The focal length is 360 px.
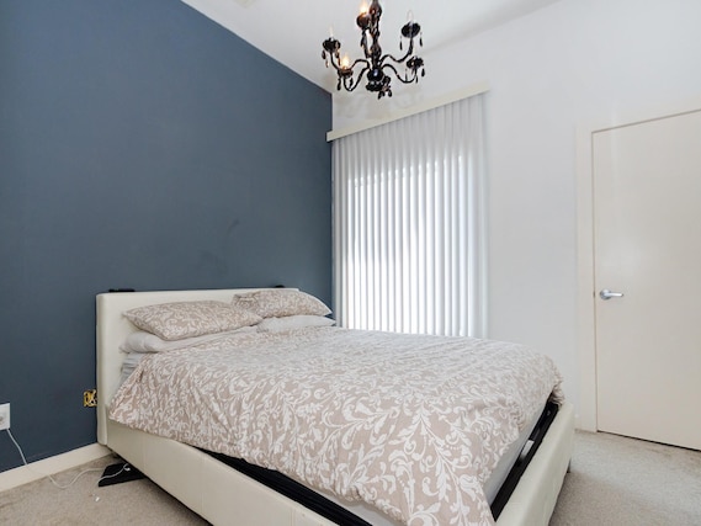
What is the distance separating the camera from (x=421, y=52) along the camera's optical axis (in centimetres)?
330

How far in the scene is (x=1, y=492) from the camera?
5.73ft

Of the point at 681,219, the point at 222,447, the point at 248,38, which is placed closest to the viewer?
the point at 222,447

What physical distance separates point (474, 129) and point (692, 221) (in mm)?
1564

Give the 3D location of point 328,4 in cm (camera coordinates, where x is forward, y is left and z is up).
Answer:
(268, 17, 191)

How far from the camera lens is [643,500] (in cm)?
170

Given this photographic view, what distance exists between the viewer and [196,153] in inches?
107

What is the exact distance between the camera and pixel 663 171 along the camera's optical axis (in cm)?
234

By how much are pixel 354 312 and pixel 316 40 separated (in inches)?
99.1

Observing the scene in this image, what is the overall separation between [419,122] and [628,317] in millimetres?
2230

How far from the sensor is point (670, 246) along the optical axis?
2316 mm

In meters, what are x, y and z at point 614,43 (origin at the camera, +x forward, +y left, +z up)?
(2.52, -1.81, 1.51)

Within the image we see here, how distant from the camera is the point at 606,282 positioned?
2511 mm

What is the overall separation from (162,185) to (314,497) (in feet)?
7.28

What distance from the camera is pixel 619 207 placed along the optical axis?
247cm

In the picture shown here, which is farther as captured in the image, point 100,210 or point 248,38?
point 248,38

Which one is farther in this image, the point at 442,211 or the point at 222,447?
the point at 442,211

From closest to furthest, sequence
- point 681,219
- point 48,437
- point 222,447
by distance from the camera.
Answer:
point 222,447, point 48,437, point 681,219

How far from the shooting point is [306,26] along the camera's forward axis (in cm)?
291

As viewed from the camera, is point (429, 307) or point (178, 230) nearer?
point (178, 230)

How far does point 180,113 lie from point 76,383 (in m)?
1.89

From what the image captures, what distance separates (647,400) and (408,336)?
64.0 inches

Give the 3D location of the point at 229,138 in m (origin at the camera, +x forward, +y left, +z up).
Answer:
(2.95, 0.99, 1.02)
